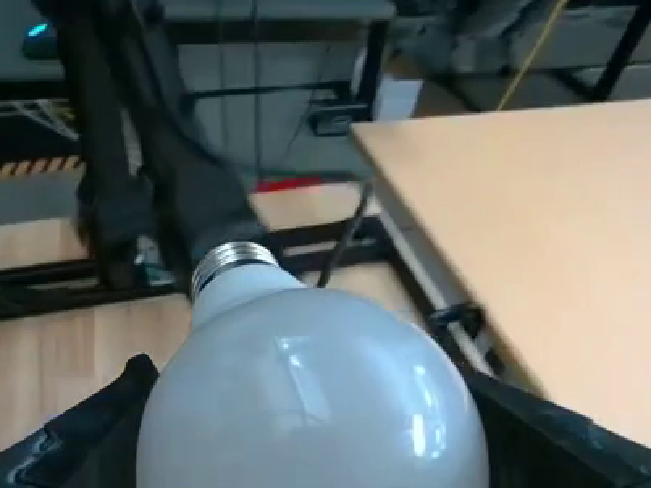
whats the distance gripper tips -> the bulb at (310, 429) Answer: ~3.6 centimetres.
